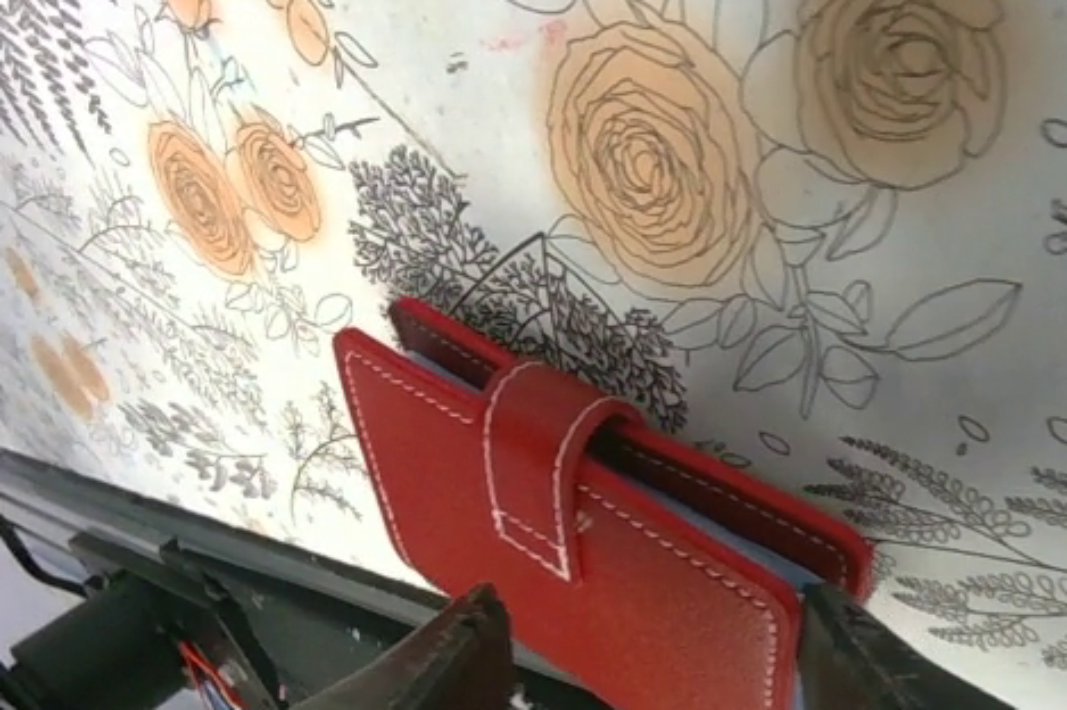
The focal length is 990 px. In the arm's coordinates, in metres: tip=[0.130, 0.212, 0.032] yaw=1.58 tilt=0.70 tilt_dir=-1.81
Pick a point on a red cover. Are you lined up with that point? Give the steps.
Red cover: pixel (654, 613)
Going straight down, the gripper lands at: (675, 584)
Error right in the image: about -0.005 m
Error up in the image: about -0.010 m
Image right, in the arm's axes = (cos(yaw), sin(yaw)) = (cos(1.58), sin(1.58)) = (-0.009, 1.000)
Image up, in the arm's axes = (-sin(yaw), cos(yaw)) = (-1.000, -0.009)
Move = error right * image right + error up * image up = -0.005 * (-0.009, 1.000) + (-0.010) * (-1.000, -0.009) = (0.010, -0.005) m
New position = tip + move = (0.130, 0.212) + (0.010, -0.005) = (0.140, 0.207) m
Length of the move = sqrt(0.010^2 + (-0.005)^2) = 0.011 m
Lined up (within 0.02 m)? 0.011 < 0.02, so yes
